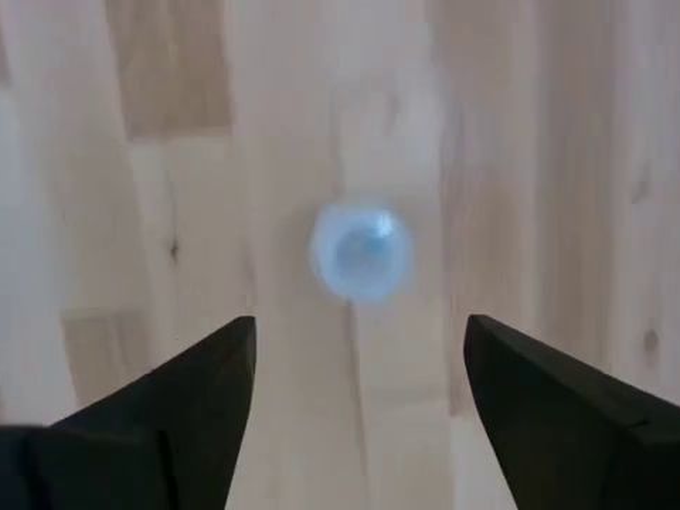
what depth is point (x=40, y=72) at
188 millimeters.
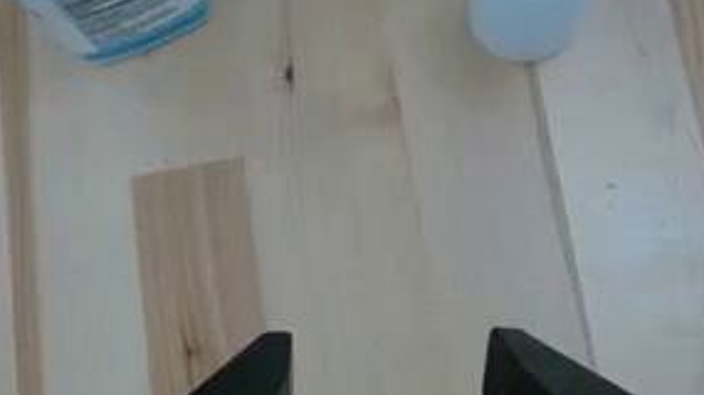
what depth is point (x=90, y=277) at
253 millimeters.
